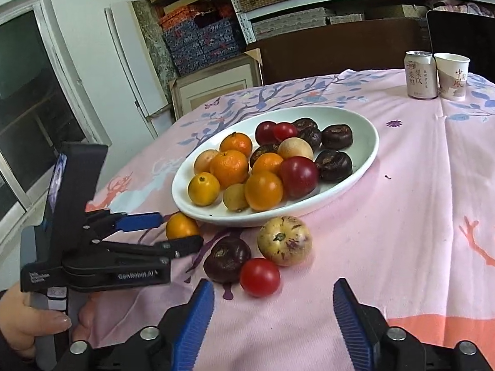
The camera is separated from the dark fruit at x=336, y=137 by 29.3 centimeters.
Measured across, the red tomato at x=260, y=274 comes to 2.9 centimeters.
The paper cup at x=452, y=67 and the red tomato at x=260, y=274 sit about 46.2 centimeters from each other.
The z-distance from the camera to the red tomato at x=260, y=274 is 18.0 centimeters.
